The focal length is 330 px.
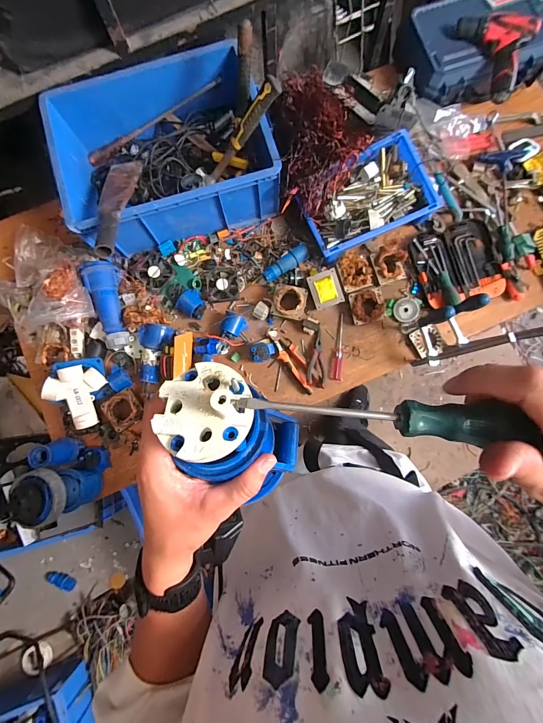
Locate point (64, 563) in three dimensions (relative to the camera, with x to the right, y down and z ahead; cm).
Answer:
(-92.0, 89.9, 145.5)

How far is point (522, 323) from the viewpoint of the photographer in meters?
1.684

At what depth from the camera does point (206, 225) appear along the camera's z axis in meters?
0.866

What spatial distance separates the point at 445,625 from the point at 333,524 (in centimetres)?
16.2

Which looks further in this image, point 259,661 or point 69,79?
point 69,79

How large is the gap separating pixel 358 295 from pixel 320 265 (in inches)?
5.41

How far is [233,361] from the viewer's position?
2.758 ft

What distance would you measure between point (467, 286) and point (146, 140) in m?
0.938

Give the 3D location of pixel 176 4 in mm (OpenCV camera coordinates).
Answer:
(-219, -821, 751)

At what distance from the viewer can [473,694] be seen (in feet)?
0.609

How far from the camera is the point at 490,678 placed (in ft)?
0.625

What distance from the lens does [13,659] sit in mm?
1368

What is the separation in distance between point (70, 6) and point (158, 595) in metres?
1.084

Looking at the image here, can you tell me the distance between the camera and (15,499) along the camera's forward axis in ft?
2.131

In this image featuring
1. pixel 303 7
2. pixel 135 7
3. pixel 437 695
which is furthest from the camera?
pixel 303 7

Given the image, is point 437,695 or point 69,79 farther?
point 69,79

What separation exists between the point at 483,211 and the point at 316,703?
3.519ft

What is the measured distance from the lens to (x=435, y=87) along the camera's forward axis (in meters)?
0.850

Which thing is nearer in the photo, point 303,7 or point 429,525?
point 429,525

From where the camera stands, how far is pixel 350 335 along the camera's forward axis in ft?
2.839

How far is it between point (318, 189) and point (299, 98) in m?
0.189

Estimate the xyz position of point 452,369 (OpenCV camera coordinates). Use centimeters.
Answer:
(87.7, 3.8, 158.0)

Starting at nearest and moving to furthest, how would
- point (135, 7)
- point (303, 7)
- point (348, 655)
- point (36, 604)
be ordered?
point (348, 655) → point (135, 7) → point (303, 7) → point (36, 604)
